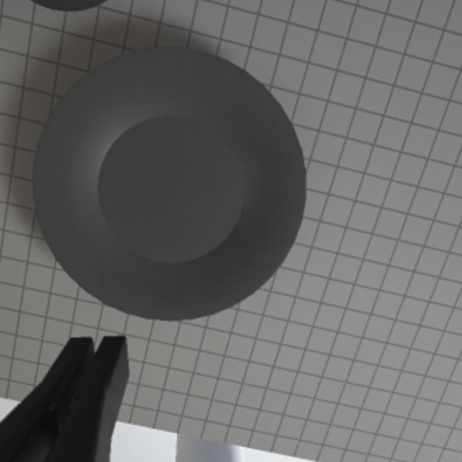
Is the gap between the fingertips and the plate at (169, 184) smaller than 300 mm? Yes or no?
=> Yes
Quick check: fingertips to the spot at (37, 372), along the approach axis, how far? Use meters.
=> 0.120 m
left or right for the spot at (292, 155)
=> Right
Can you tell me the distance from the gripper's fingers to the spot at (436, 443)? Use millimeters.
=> 293 mm
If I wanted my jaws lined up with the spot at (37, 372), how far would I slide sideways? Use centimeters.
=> Left: 8.0 cm
